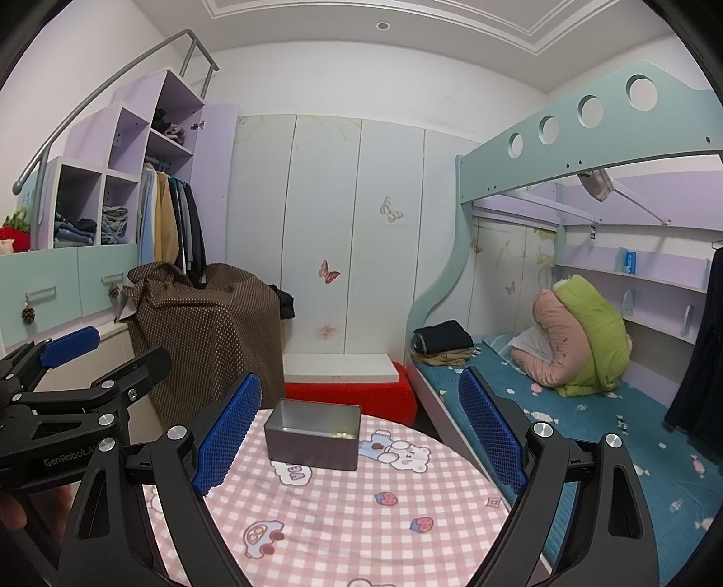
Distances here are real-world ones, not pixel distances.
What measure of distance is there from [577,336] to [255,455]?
55.86 inches

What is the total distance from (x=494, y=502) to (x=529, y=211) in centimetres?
189.9

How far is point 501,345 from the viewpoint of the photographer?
163.6 centimetres

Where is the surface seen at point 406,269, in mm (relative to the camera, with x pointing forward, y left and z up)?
(1672, -307, 190)

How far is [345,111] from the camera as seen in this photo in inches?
57.61

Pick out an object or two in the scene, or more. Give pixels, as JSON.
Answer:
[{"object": "beads", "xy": [341, 435]}]

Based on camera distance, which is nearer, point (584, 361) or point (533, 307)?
point (584, 361)

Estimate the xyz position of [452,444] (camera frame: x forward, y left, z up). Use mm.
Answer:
(965, -384, -570)

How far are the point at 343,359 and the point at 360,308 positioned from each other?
1.059 ft

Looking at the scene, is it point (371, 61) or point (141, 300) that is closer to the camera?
point (141, 300)

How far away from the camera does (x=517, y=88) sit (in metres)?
1.49

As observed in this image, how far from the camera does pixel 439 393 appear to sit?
1.20 m

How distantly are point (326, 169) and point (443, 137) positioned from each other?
31.57 inches

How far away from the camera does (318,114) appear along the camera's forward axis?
1450 millimetres

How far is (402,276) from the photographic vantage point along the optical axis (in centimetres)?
167.6

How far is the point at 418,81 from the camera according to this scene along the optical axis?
4.760ft

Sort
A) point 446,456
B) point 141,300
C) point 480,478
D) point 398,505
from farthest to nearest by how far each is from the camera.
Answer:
point 141,300, point 446,456, point 480,478, point 398,505

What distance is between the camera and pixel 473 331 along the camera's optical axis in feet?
5.82
